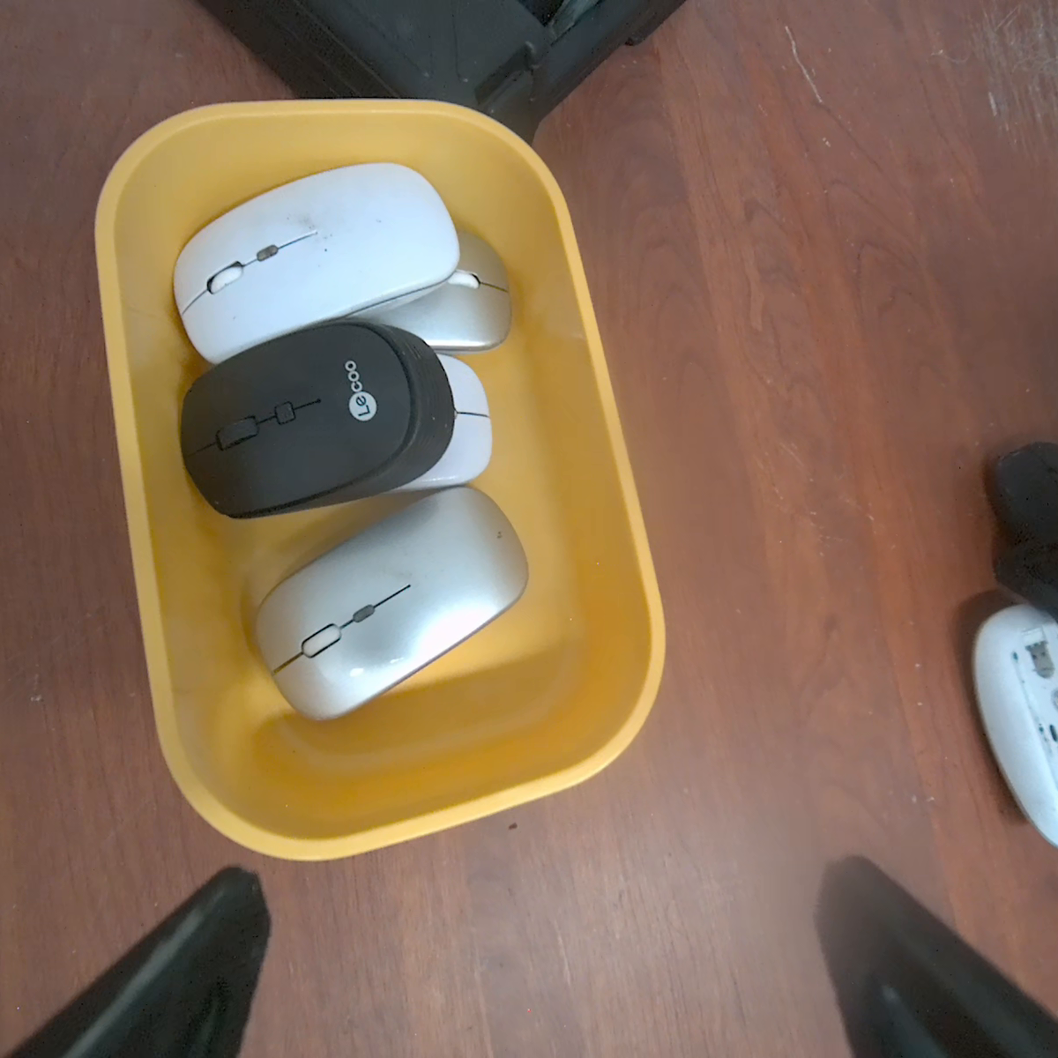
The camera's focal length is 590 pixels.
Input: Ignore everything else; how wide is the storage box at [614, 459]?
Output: 165 mm
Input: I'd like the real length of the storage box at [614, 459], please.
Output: 248 mm
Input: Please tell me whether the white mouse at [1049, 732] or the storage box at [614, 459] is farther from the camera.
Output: The white mouse
